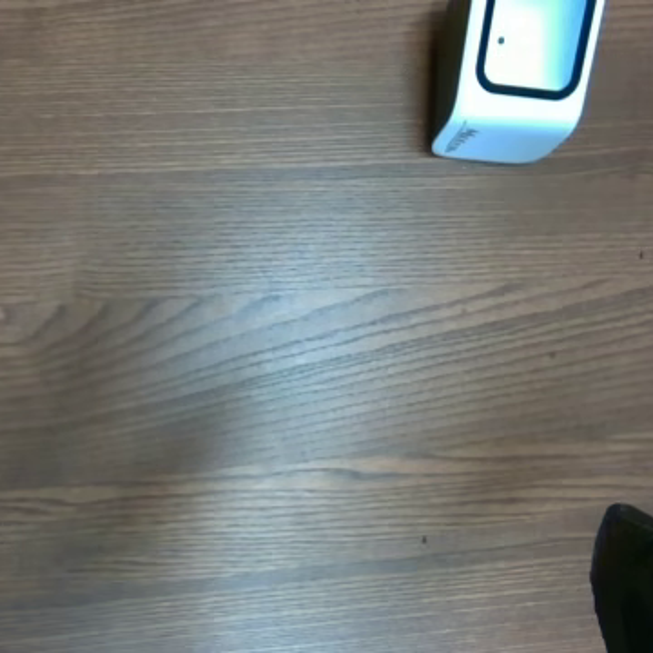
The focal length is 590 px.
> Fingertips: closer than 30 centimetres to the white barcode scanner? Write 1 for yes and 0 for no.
0
